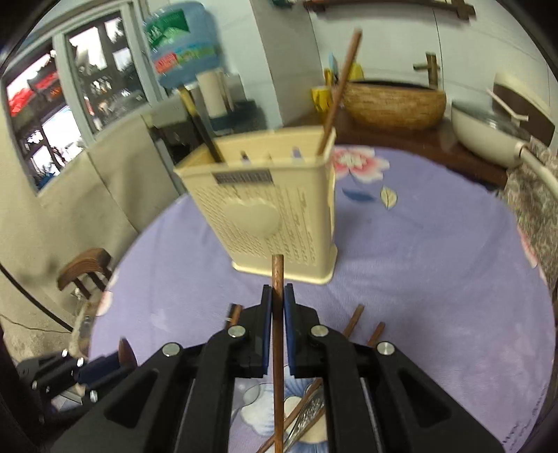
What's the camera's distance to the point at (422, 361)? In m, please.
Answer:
0.144m.
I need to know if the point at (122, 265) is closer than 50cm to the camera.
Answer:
Yes.
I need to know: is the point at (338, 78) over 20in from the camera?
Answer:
Yes.
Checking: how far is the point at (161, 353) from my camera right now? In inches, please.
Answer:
2.4in.
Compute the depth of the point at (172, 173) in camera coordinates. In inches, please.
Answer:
37.3in.
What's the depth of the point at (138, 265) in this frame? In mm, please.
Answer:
338mm.
